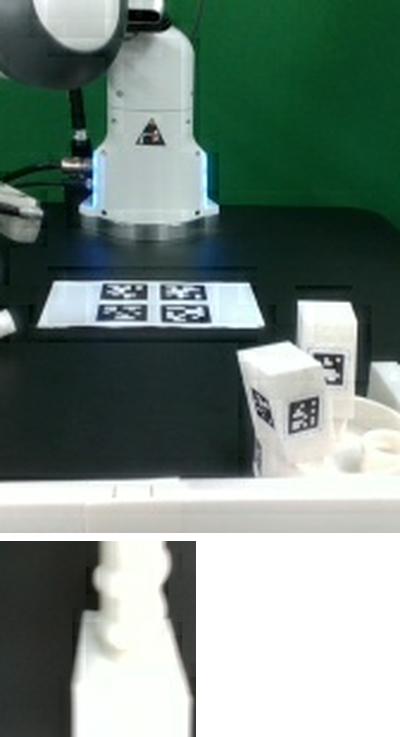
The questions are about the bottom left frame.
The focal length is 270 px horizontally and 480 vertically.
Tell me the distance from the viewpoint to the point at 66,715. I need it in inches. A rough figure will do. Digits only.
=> 5
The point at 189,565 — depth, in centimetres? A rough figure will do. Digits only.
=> 11
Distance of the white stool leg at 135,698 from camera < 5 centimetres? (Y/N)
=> N.
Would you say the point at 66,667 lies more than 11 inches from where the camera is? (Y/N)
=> N.
